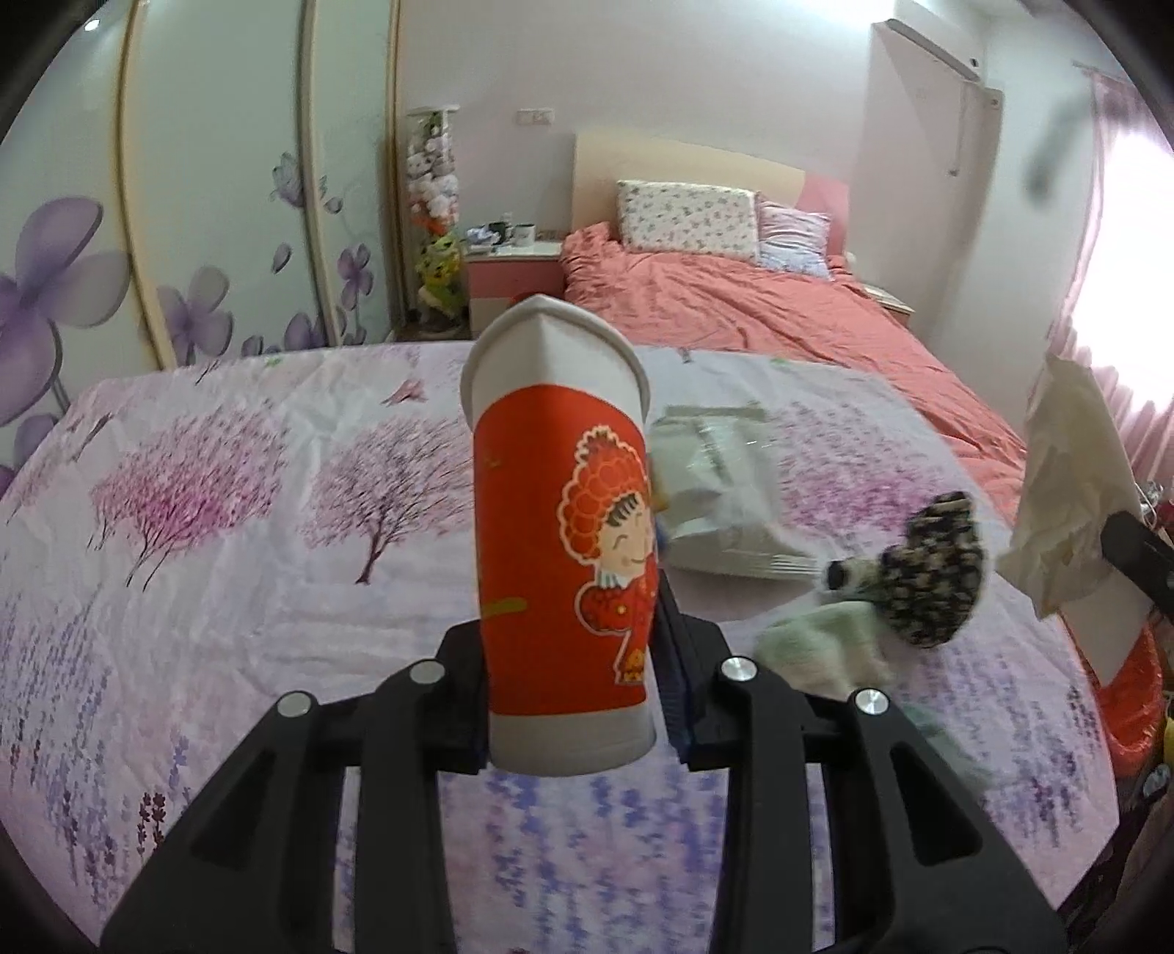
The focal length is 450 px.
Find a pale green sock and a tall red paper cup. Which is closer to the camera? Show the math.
Pale green sock: at (822, 646), depth ≈ 17.4 cm
Tall red paper cup: at (562, 529), depth ≈ 7.0 cm
Compare the depths: 7.0 < 17.4
Closer to the camera: tall red paper cup
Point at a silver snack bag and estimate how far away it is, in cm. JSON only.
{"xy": [716, 500], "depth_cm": 22.2}
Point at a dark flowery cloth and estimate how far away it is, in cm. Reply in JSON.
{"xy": [932, 580], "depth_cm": 17.0}
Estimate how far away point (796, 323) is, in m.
1.345
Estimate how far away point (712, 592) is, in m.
0.227
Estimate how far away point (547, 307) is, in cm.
8.0
